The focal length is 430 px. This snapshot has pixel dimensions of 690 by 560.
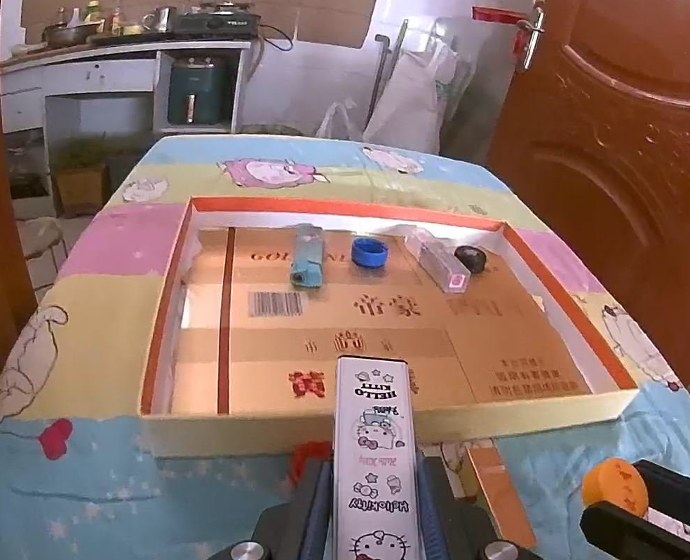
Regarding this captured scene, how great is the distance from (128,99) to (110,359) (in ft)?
6.136

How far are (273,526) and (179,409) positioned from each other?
0.471 ft

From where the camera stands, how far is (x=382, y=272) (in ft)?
1.133

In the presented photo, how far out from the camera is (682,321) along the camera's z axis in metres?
0.527

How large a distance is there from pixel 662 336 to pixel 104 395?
0.748 m

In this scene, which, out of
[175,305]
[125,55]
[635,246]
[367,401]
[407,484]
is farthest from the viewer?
[125,55]

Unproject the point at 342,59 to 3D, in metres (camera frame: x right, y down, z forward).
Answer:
(-0.029, -1.087, 1.909)

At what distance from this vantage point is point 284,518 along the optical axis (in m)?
0.086

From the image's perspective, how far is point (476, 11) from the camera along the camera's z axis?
148.6 centimetres

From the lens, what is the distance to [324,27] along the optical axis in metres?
1.835

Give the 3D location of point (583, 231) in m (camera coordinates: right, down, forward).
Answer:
(0.475, -0.115, 0.774)

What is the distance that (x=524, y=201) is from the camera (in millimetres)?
978

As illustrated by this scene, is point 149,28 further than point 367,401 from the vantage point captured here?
Yes

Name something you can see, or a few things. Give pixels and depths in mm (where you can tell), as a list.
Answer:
- cartoon-print cloth [100, 500]: 155 mm
- clear pink-ended case [444, 265]
- blue cap [368, 253]: 342 mm
- shallow cardboard tray [549, 423]: 227 mm
- teal tube [307, 255]: 325 mm
- long white Hello Kitty box [377, 472]: 113 mm

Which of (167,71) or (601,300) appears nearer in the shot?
(601,300)

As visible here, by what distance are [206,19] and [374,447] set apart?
1.666m

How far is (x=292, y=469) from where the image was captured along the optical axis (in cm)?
18.6

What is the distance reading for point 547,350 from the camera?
0.296 m
